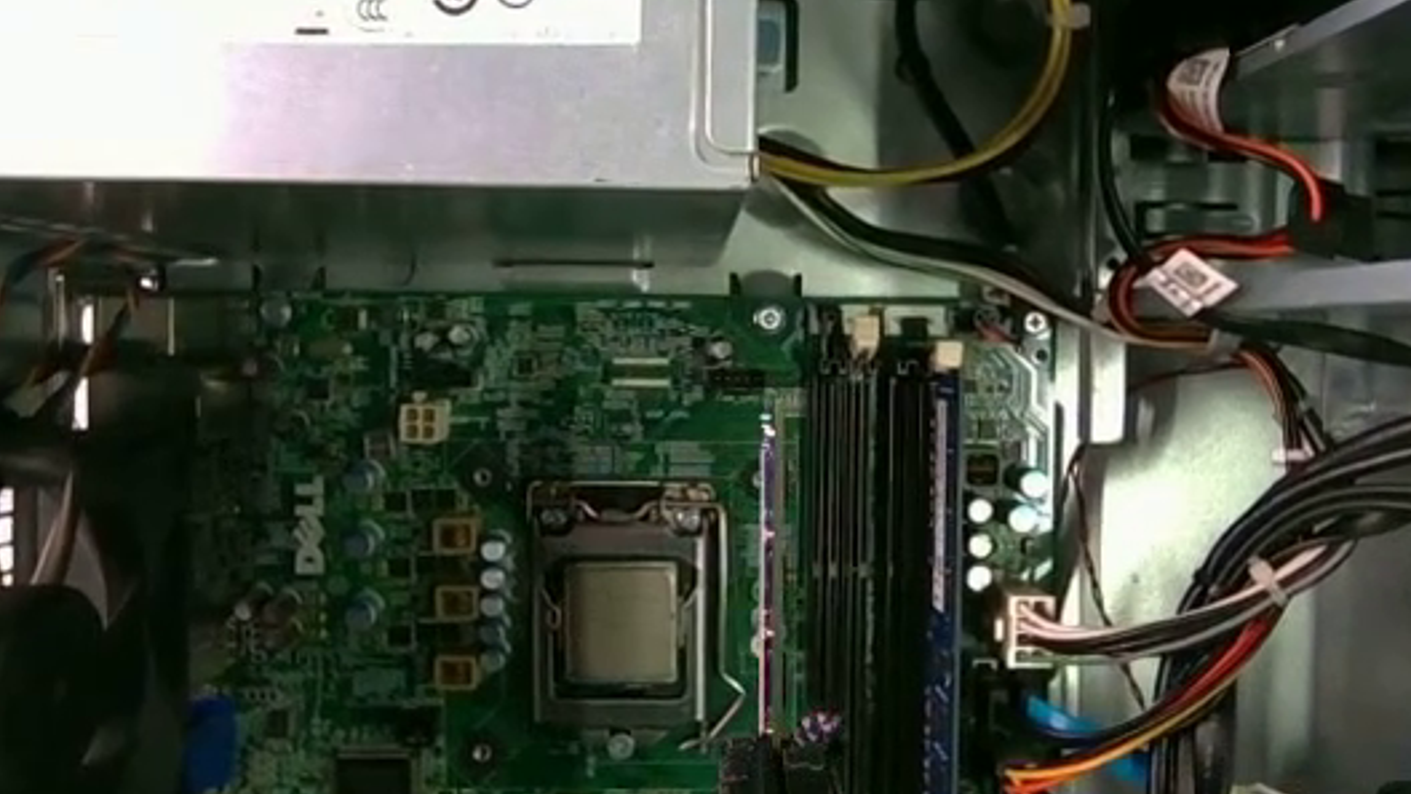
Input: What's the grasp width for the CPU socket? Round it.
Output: Close to 5 centimeters.
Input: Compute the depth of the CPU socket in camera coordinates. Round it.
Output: Depth: 28 centimeters.
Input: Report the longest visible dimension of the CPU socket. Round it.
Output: Best guess, 7 centimeters.
